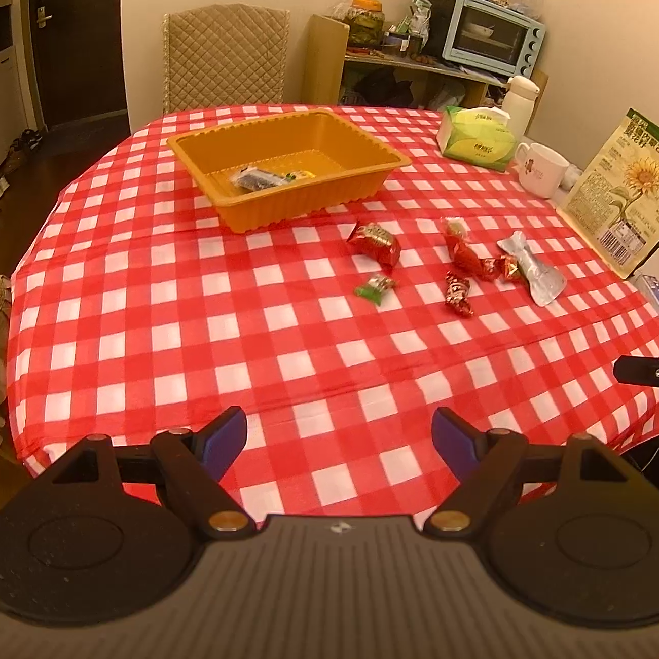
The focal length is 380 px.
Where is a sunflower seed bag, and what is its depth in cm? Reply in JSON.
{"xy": [644, 179], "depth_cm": 44.4}
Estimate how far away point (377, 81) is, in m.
1.324
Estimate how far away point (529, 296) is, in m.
0.432
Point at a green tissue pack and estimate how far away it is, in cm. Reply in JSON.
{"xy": [475, 136], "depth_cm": 60.0}
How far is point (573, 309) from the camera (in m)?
0.428
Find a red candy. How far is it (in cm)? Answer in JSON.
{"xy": [370, 239], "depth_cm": 40.1}
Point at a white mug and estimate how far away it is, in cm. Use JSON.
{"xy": [542, 168], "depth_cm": 57.0}
